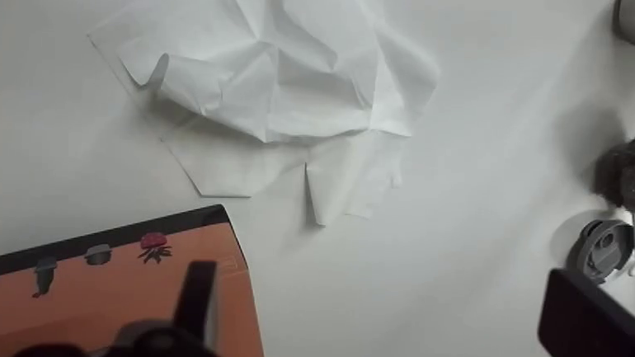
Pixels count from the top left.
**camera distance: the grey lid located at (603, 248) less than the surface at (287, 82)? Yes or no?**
no

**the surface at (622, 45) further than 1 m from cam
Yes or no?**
no

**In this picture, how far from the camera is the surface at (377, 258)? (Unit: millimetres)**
Around 690 mm.

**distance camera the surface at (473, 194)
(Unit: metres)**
It's roughly 0.69 m from the lens.

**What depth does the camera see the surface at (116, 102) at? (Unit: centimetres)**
Close to 52 cm.

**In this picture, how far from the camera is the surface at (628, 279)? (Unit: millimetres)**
Roughly 856 mm from the viewpoint.

